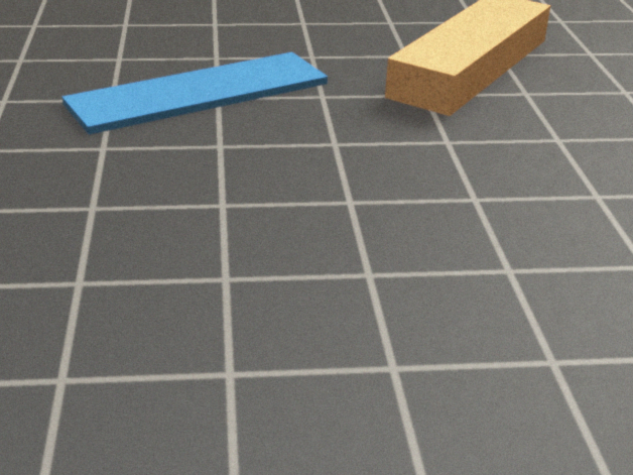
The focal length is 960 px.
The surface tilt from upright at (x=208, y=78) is 90°.
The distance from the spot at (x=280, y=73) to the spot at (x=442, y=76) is 7 centimetres.
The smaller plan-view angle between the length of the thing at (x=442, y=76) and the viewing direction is 31°.
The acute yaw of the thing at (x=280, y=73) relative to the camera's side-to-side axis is 31°.
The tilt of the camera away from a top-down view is 58°.
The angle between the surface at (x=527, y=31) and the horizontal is 90°.
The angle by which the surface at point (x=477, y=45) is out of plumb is 90°.
